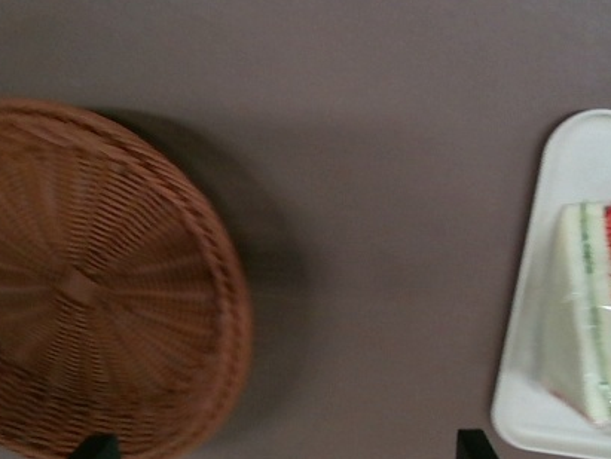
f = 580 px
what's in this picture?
a round brown wicker basket sits on the left of a plain greyish-brown surface, with a white tray holding what looks like a wrapped sandwich on the right.
How far away does the spot at pixel column 33, row 63 sit from the point where this was shot? (Unit: millimeters)
I'd estimate 440 millimetres.
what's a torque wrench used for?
it's used to tighten bolts or nuts to a specific torque.
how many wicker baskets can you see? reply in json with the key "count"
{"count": 1}
